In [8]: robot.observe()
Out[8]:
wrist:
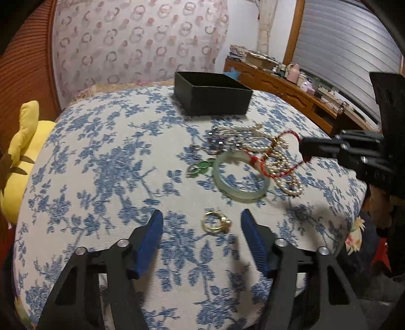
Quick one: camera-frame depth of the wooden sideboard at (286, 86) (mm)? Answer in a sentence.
From the viewpoint of this photo, the wooden sideboard at (286, 86) is 1224 mm away.
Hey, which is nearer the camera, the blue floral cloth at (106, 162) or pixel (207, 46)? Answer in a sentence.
Between the blue floral cloth at (106, 162) and pixel (207, 46), the one closer to the camera is the blue floral cloth at (106, 162).
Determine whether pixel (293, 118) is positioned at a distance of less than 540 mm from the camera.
Yes.
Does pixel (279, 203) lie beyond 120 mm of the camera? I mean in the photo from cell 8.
Yes.
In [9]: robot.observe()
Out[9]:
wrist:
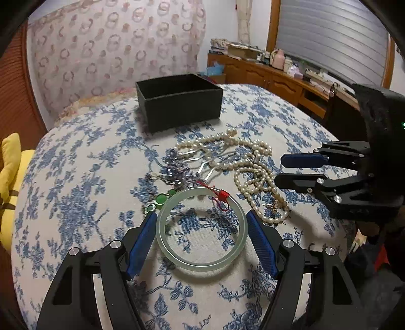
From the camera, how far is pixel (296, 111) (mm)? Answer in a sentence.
In camera coordinates, pixel (296, 111) has a depth of 351 mm.
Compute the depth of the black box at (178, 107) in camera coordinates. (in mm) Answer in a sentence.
The z-distance from the camera to the black box at (178, 107) is 216 mm.
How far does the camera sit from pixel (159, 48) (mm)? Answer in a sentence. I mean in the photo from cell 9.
Pixel (159, 48) has a depth from the camera of 1470 mm.
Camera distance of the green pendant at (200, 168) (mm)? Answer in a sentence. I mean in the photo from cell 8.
The distance between the lens and the green pendant at (200, 168) is 181 mm.
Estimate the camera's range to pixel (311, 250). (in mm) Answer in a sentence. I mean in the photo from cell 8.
The camera sees pixel (311, 250) at a depth of 123 mm.
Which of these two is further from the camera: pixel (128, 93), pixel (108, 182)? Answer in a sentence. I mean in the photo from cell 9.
Looking at pixel (128, 93) and pixel (108, 182), the one further back is pixel (128, 93).
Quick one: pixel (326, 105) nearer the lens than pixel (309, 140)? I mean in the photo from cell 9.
No.
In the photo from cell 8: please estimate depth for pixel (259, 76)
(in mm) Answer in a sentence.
The range from the camera to pixel (259, 76) is 1477 mm.
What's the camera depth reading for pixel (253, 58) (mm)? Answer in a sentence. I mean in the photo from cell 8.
Pixel (253, 58) is at a depth of 1450 mm.
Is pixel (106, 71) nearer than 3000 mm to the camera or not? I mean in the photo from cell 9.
Yes.
